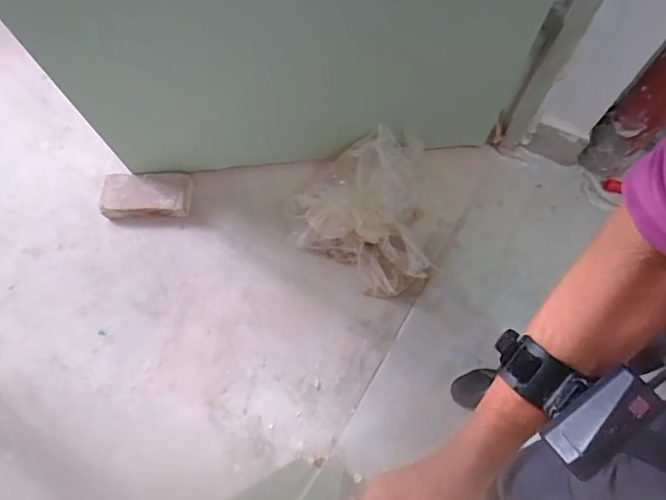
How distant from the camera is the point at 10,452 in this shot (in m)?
0.895

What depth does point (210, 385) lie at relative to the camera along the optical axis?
1.087 meters

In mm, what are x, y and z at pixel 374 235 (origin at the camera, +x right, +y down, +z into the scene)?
(98, -35, 1084)

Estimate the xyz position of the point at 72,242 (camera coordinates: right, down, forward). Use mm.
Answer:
(-712, -21, 1242)

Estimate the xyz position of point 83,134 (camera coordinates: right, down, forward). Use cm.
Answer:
(-75.2, -34.8, 137.0)

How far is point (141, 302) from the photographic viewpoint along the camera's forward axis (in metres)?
1.158

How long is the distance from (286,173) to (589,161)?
0.817m

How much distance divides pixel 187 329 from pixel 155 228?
1.044 ft

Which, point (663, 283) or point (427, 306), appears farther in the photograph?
point (427, 306)

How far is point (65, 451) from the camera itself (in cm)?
94.5

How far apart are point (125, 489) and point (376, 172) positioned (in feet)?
2.879

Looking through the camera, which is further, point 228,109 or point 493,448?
point 228,109

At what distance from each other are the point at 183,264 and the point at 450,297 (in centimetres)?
72.2

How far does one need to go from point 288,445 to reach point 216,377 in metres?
0.231

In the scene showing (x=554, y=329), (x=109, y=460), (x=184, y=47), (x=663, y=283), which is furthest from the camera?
(x=109, y=460)

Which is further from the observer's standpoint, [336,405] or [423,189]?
[423,189]

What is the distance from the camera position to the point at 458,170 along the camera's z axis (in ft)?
4.167

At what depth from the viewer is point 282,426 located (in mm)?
1053

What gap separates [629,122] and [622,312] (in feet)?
3.255

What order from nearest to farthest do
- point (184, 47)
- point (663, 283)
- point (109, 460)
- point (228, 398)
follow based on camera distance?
1. point (663, 283)
2. point (184, 47)
3. point (109, 460)
4. point (228, 398)

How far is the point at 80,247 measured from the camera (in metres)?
1.248

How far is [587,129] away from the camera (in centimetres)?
114.0

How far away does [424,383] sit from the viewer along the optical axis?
3.419ft
